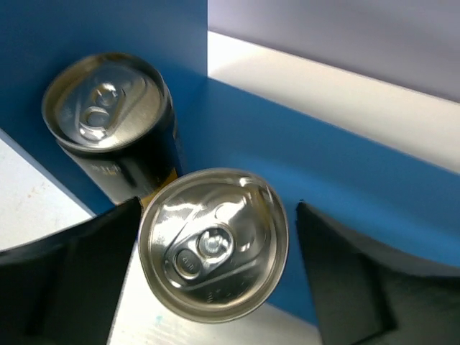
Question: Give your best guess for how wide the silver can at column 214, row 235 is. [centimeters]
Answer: ~7.0 centimeters

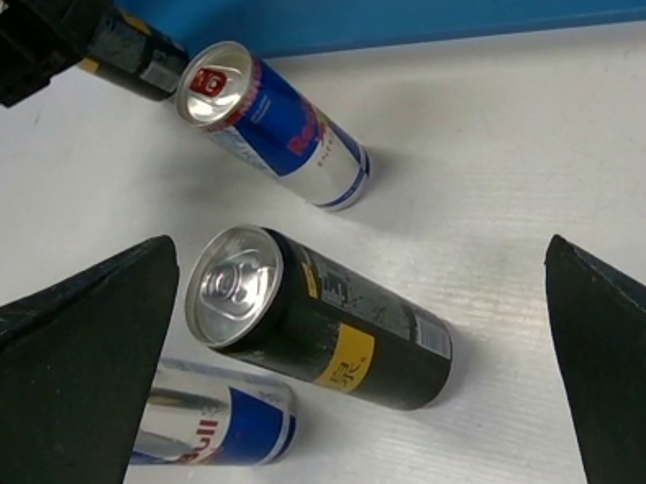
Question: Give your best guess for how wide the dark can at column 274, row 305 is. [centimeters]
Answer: ~5.1 centimeters

